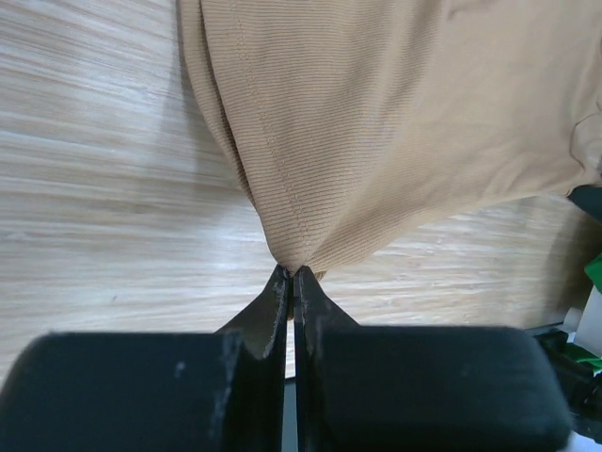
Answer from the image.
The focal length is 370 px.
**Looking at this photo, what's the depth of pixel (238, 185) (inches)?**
7.7 inches.

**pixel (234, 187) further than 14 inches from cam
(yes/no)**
No.

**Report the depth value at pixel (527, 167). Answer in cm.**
32.1 centimeters.

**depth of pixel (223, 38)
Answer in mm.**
165 millimeters.

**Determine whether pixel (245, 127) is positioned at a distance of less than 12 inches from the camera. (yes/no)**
Yes.

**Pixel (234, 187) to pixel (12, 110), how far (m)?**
0.097 meters.

